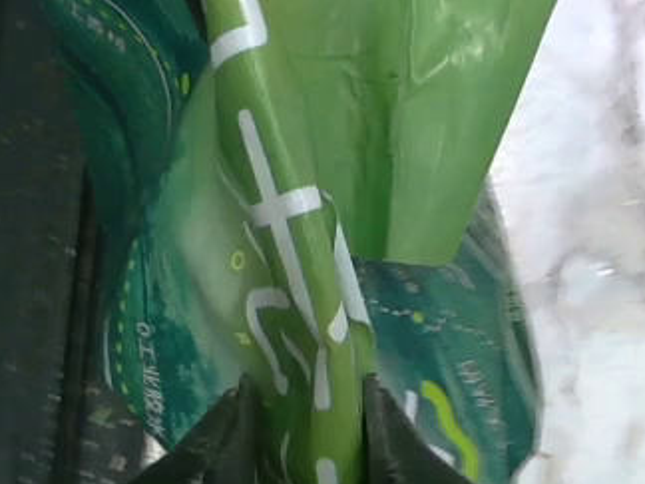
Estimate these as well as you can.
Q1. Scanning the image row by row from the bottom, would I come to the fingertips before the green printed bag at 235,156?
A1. yes

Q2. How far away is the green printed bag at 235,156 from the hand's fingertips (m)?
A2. 0.058

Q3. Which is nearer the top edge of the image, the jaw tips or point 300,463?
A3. the jaw tips

